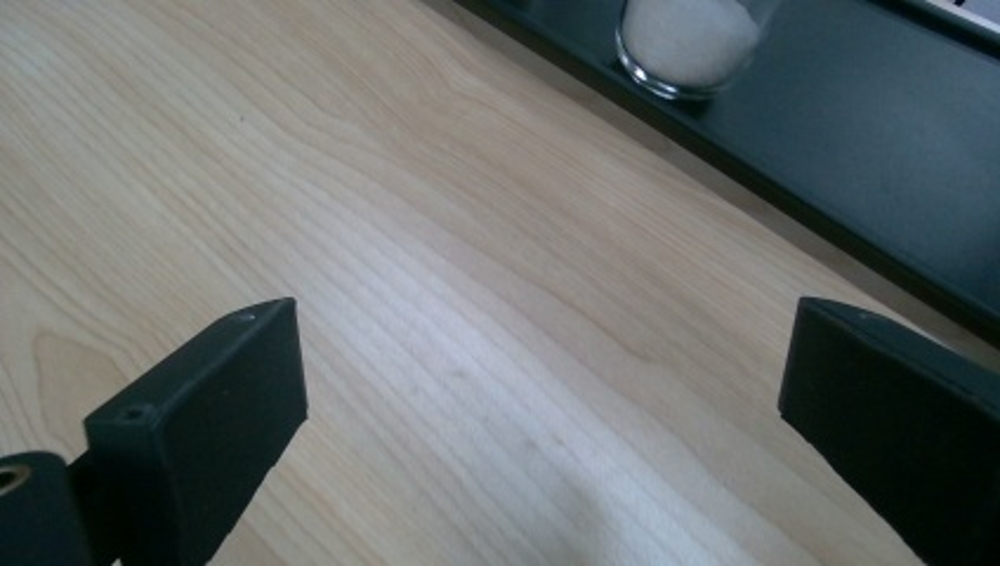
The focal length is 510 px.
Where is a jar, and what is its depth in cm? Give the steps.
Pixel: (689, 41)
Opposite edges: (619, 49), (755, 49)
Size in pixels = 755 - 619 = 136 px
Physical size ≈ 5.4 cm
Distance = focal length * physical size / size in pixels = 510 * 5.4 / 136 = 20.2 cm
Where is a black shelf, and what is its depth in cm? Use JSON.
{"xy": [897, 130], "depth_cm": 23.4}
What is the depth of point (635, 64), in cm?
21.8
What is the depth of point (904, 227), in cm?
20.2
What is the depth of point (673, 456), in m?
0.159
